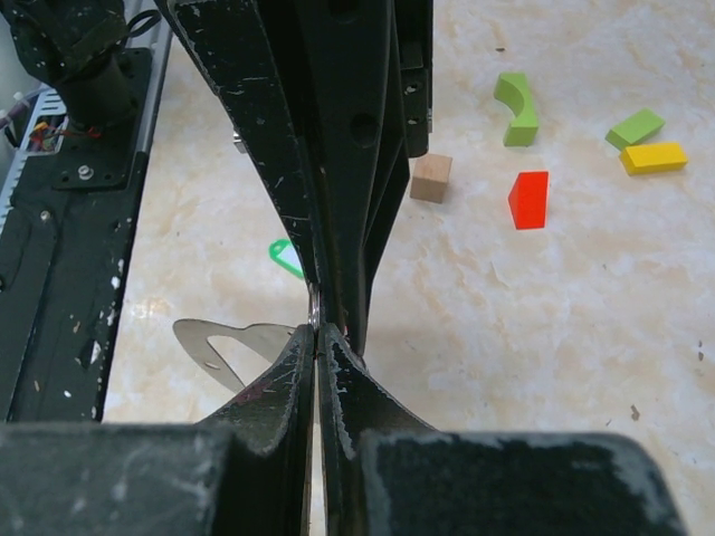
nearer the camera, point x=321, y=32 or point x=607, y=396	point x=321, y=32
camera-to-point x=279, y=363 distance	4.3 inches
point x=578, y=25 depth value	22.5 inches
